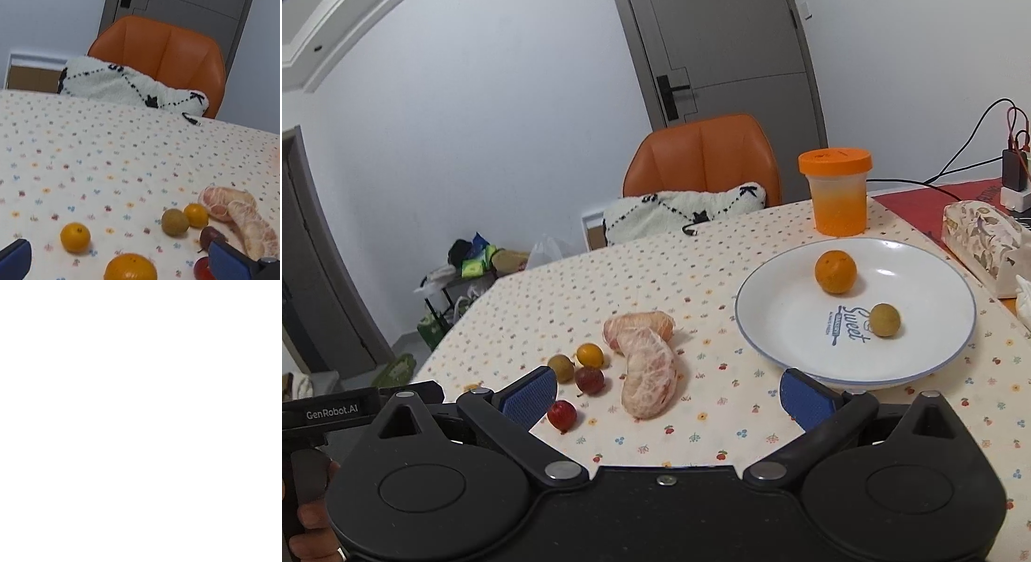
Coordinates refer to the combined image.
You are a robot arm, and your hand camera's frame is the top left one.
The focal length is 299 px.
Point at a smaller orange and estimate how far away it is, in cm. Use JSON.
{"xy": [75, 236], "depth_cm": 23.2}
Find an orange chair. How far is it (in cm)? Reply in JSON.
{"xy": [158, 55], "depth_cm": 97.3}
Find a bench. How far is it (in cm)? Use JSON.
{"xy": [44, 161], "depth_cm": 34.4}
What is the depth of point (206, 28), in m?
1.616
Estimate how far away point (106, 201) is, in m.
0.309
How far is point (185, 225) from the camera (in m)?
0.281
